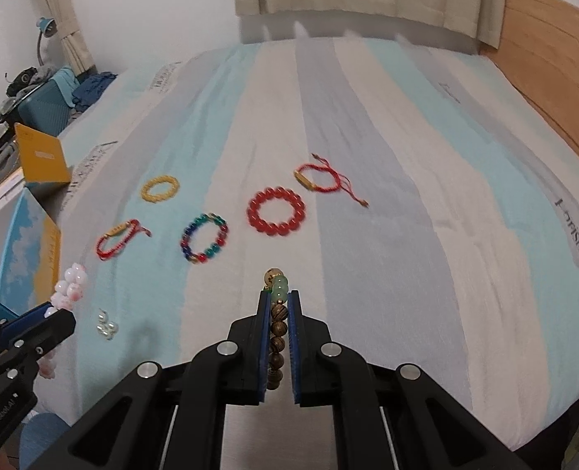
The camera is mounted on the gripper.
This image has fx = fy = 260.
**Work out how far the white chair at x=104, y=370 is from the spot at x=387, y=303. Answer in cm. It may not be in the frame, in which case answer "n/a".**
n/a

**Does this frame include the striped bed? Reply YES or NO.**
YES

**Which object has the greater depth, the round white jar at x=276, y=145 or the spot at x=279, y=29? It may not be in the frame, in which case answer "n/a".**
n/a

